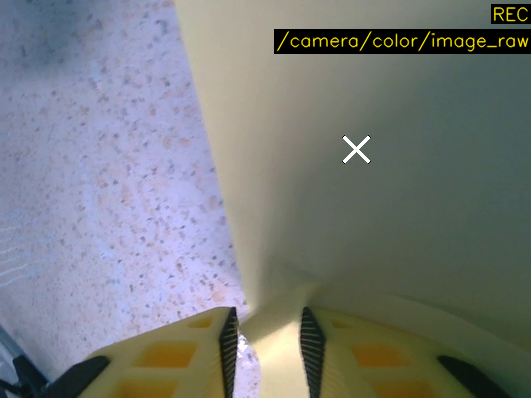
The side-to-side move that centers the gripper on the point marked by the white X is 1.8 cm right.
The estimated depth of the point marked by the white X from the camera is 7.0 cm.
